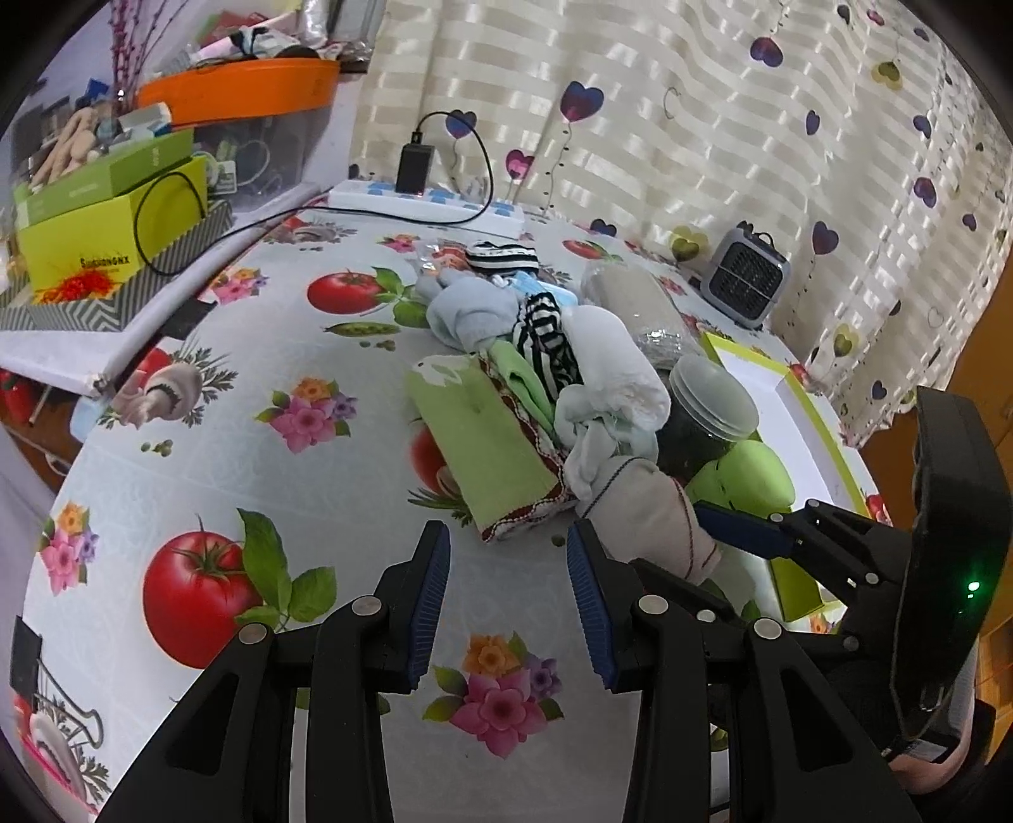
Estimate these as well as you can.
[request] Verify: width of the green cloth near column 501, row 475 > 6 cm? Yes or no?
[reply] No.
[request] Between the power strip and the green cloth near column 501, row 475, what's closest to the camera?
[reply] The green cloth.
